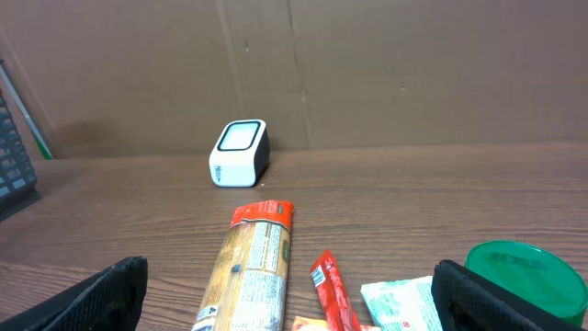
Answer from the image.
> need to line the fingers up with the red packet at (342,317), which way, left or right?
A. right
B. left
A.
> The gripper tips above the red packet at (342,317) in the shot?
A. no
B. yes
B.
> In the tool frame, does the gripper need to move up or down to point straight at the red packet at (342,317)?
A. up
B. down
B.
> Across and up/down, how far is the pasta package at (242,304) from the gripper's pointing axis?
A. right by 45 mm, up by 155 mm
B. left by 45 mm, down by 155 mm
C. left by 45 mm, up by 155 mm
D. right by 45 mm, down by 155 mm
B.
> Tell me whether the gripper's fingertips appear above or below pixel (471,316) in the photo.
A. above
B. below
A.
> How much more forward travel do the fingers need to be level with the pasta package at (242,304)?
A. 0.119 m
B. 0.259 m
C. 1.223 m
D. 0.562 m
A.
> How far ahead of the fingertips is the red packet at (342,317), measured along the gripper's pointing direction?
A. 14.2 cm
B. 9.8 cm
B.
